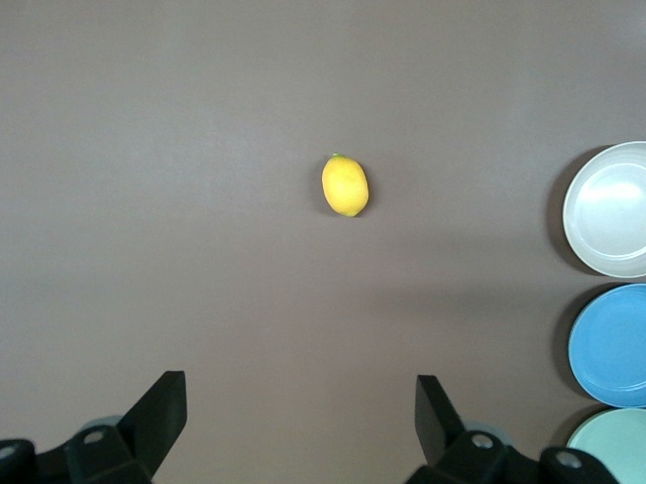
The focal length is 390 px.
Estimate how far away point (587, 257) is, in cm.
57.1
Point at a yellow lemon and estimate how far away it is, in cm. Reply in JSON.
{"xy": [345, 187], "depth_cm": 53.7}
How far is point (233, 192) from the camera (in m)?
0.59
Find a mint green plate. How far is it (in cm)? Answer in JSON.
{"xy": [610, 450], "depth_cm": 60.9}
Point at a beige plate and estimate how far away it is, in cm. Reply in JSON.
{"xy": [609, 209], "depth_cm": 56.9}
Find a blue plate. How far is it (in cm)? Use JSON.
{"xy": [610, 345], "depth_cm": 59.7}
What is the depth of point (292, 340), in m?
0.61
